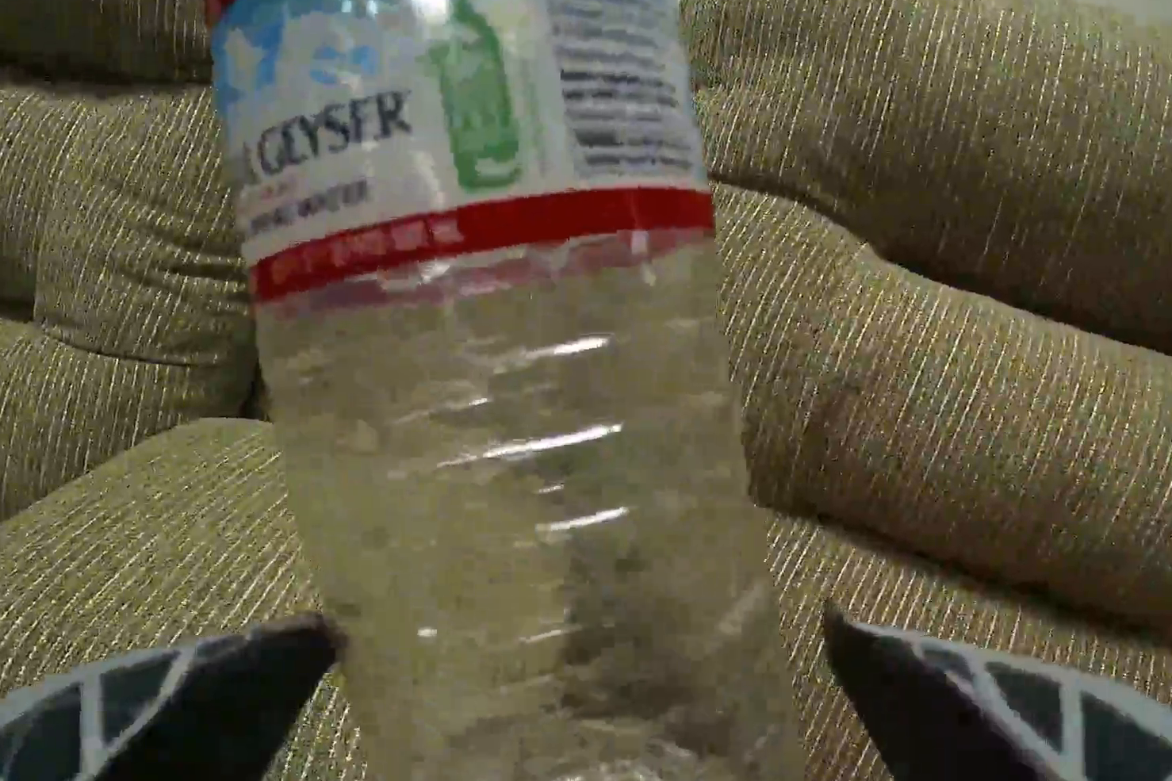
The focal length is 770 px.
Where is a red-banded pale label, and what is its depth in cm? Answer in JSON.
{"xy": [451, 68], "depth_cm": 7.9}
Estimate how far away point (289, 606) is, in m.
0.367
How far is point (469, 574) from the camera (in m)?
0.086
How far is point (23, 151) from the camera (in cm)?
56.8
